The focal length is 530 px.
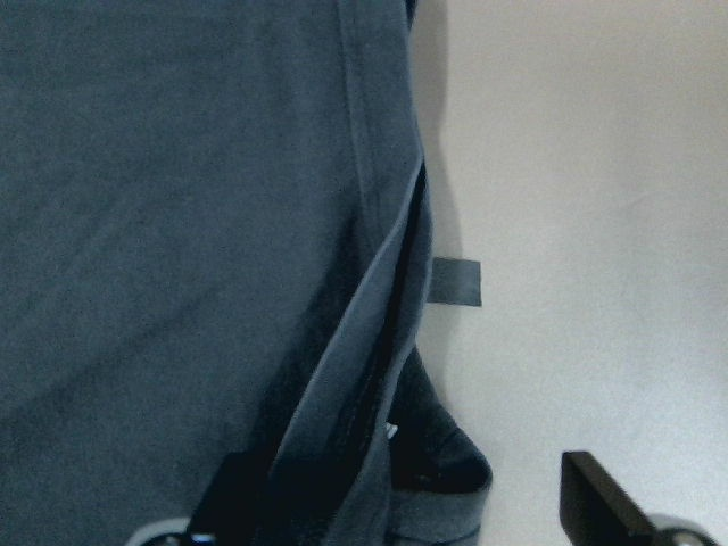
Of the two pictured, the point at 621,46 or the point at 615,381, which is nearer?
the point at 615,381

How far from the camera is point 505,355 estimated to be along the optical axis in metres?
0.179

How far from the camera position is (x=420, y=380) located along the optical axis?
171mm

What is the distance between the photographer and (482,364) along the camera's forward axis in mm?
178

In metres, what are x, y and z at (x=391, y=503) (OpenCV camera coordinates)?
(0.008, 0.068, 0.155)

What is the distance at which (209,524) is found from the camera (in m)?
0.112

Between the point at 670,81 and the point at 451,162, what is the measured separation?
91mm

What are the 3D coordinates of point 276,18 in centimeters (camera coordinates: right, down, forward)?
(-3.3, -9.4, 19.5)

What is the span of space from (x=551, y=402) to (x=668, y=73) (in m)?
0.133

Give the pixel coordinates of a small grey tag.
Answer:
(456,281)

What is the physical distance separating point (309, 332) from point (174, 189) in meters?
0.069

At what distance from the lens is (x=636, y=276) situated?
0.186 meters

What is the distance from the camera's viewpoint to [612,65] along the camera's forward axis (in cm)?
20.1

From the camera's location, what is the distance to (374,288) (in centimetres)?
16.7

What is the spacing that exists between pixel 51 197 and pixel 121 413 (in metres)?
0.077

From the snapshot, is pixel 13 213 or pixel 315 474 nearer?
pixel 315 474

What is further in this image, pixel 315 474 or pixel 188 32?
pixel 188 32

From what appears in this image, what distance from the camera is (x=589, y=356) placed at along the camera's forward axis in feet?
0.589
